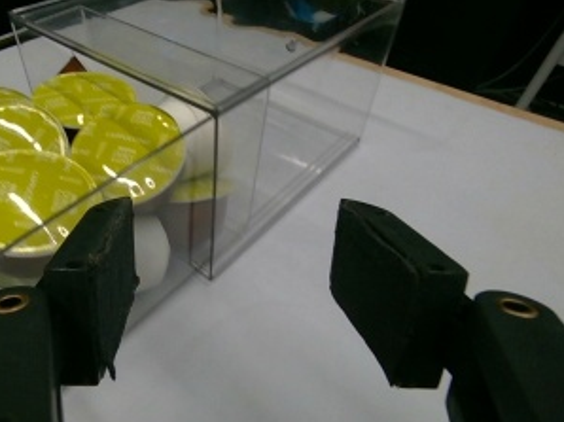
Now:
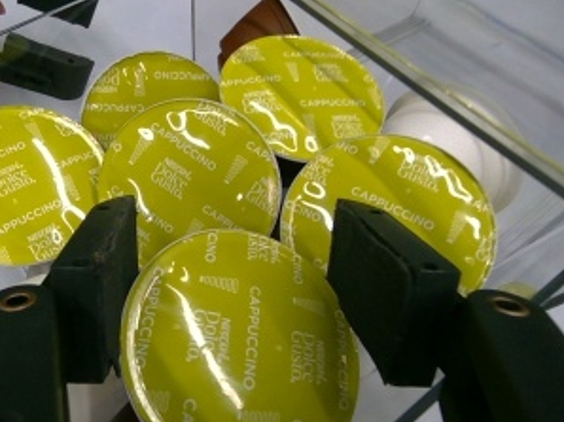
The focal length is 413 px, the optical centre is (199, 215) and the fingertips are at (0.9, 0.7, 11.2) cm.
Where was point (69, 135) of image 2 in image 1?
out of view
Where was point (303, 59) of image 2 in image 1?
[86, 82]
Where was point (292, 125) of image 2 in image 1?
[76, 112]
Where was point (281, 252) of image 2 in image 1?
[58, 158]
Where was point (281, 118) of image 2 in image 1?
[68, 109]
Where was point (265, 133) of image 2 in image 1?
[57, 116]
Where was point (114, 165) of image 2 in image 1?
out of view
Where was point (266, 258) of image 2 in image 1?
[47, 160]
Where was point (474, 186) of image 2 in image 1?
[169, 119]
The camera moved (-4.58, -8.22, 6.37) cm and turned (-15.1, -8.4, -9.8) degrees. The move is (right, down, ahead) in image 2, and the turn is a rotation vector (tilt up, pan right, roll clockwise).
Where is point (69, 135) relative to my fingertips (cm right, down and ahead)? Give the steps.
In image 1: out of view, so can't triangulate
Depth by eye: about 13.0 cm
Right of the camera = (x - centre x) * depth / focal length = (69 - 199) * 13.0 / 413 = -4.1 cm
Down from the camera = (y - centre y) * depth / focal length = (135 - 215) * 13.0 / 413 = -2.5 cm
Offset = (right, down, depth) - fingertips = (-4.1, -2.5, 13.0) - (0.9, 0.7, 11.2) = (-5.0, -3.2, 1.8) cm
If I closed now, would that point be between the fingertips? no
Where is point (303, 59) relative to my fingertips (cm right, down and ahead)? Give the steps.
In image 1: (86, 82)
Lens distortion: small
Corrected for the turn = (86, 82) rotated by (15.1, 8.4, 9.8) degrees = (175, -62)
Disparity in x = 175 - 303 = -128 px
Pixels from centre = 175 - 199 = -24 px
Depth = (focal length * move right - pixels from centre * move ahead) / disparity = (413 * (-4.58) - (-24) * 6.37) / (-128) = (-1891.54 - (-152.88)) / (-128) = -1738.66 / (-128) = 13.6 cm
Right of the camera = (x - centre x) * depth / focal length = (303 - 199) * 13.6 / 413 = 3.4 cm
Down from the camera = (y - centre y) * depth / focal length = (59 - 215) * 13.6 / 413 = -5.1 cm
Offset = (right, down, depth) - fingertips = (3.4, -5.1, 13.6) - (0.9, 0.7, 11.2) = (2.5, -5.8, 2.4) cm
If I closed now, would that point be between the fingertips? no
